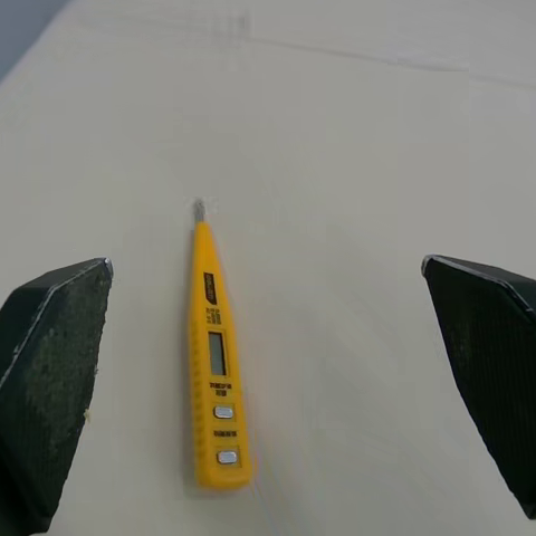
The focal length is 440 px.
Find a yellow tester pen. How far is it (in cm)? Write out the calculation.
Location: (213, 369)
Edges: (189, 346), (235, 343)
Apparent size = sqrt((235 - 189)^2 + (346 - 343)^2) = 46 px
Actual size: about 1.8 cm
Distance from the camera = focal length * actual size / apparent size = 440 * 1.8 / 46 = 17.2 cm
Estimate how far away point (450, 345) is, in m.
0.089
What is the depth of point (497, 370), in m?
0.073
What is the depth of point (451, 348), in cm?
8.9
